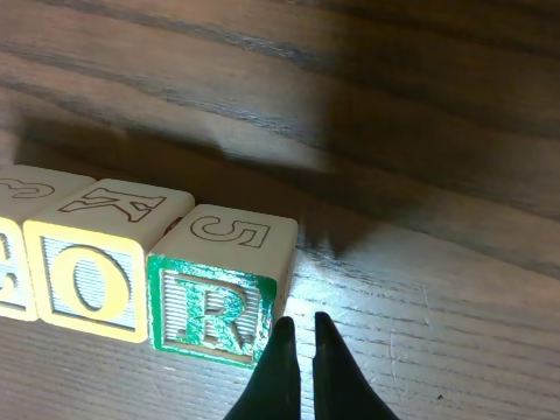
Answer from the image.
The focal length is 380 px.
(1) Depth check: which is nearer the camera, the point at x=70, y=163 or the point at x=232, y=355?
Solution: The point at x=232, y=355.
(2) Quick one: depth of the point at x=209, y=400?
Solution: 0.143 metres.
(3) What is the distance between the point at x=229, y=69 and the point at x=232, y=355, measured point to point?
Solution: 0.070 metres.
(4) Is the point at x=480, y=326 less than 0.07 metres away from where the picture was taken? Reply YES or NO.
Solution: NO.
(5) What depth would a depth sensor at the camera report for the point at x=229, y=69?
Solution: 0.095 metres.
